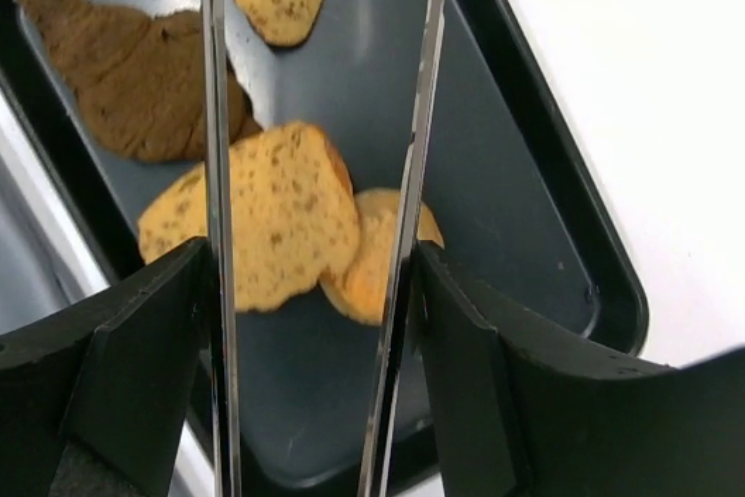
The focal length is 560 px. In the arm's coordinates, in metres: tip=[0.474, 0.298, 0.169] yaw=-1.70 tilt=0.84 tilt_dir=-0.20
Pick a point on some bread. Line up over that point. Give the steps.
Bread: pixel (297, 232)
Where the gripper would land: (304, 214)
Error right in the image ~ -0.003 m
Error up in the image ~ -0.008 m
Image right, in the arm's axes = (cos(yaw), sin(yaw)) = (cos(-1.70), sin(-1.70)) = (-0.129, -0.992)
Image up, in the arm's axes = (-sin(yaw), cos(yaw)) = (0.992, -0.129)
Move = error right * image right + error up * image up = -0.003 * (-0.129, -0.992) + (-0.008) * (0.992, -0.129) = (-0.008, 0.004) m
Target = tip + move = (0.474, 0.298) + (-0.008, 0.004) = (0.466, 0.302) m
Distance to move = sqrt((-0.008)**2 + 0.004**2) = 0.009 m
Lined up to begin with (within 0.02 m)? 0.009 < 0.02, so yes
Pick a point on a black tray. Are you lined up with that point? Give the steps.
Black tray: pixel (512, 198)
Where the gripper would land: (304, 214)
Error right in the image ~ 0.116 m
Error up in the image ~ 0.003 m
Image right, in the arm's axes = (cos(yaw), sin(yaw)) = (cos(-1.70), sin(-1.70)) = (-0.129, -0.992)
Image up, in the arm's axes = (-sin(yaw), cos(yaw)) = (0.992, -0.129)
Move = error right * image right + error up * image up = 0.116 * (-0.129, -0.992) + 0.003 * (0.992, -0.129) = (-0.012, -0.115) m
Target = tip + move = (0.474, 0.298) + (-0.012, -0.115) = (0.462, 0.183) m
Distance to move = sqrt((-0.012)**2 + (-0.115)**2) = 0.116 m
Lined up (within 0.02 m)? 0.116 >= 0.02, so no
